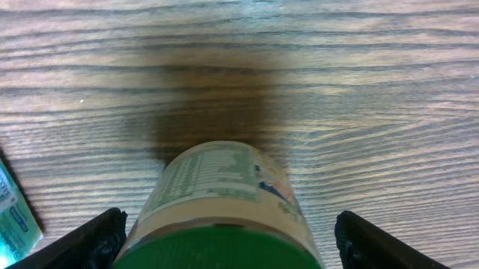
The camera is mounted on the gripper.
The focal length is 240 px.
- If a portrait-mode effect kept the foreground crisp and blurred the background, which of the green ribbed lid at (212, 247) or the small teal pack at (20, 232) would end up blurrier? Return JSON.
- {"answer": "the small teal pack"}
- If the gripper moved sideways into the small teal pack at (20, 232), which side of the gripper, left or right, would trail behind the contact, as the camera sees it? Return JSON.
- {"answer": "right"}
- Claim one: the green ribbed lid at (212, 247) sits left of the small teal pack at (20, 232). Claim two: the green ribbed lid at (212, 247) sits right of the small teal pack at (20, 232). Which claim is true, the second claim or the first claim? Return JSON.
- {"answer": "the second claim"}
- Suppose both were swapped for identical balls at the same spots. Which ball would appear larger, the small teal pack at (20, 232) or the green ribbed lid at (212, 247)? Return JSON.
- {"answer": "the green ribbed lid"}
